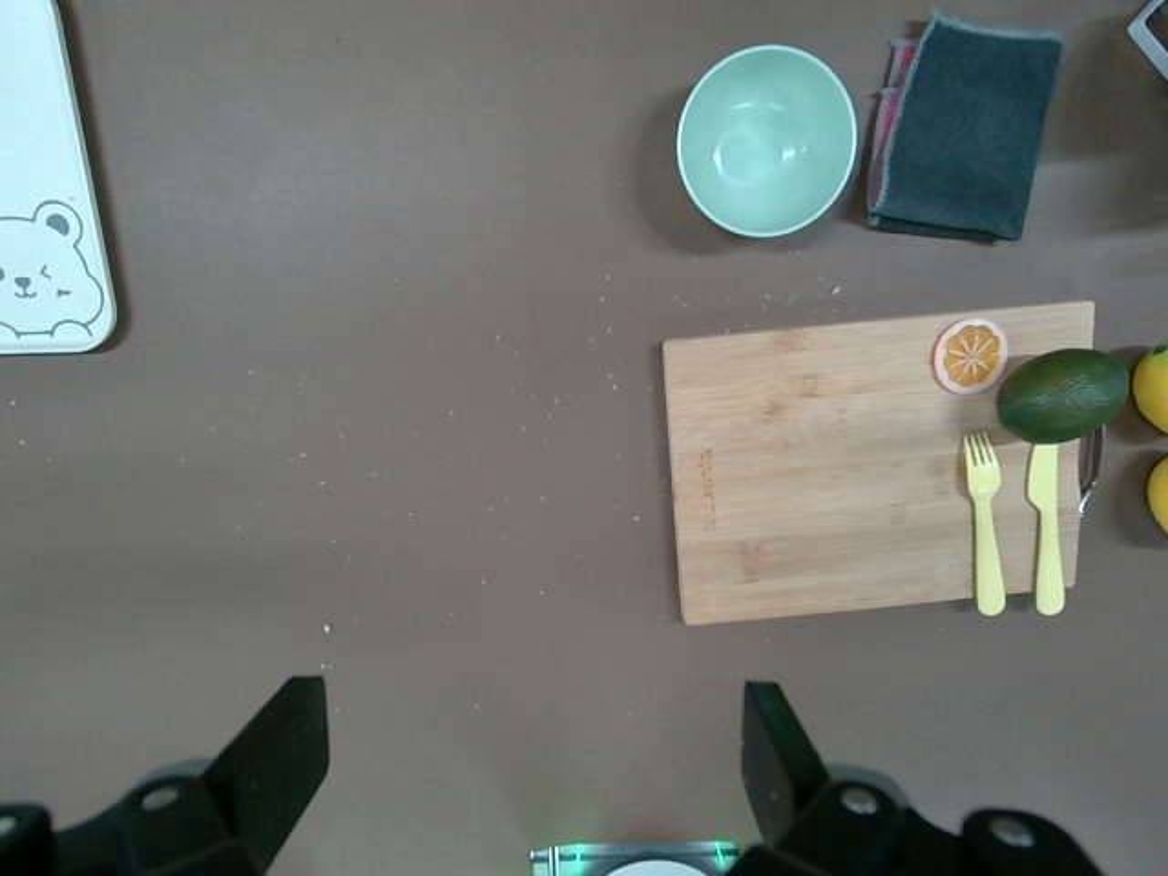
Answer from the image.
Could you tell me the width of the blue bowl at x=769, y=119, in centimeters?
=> Approx. 11.9 cm.
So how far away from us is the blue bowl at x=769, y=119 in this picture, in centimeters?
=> Approx. 49.2 cm.
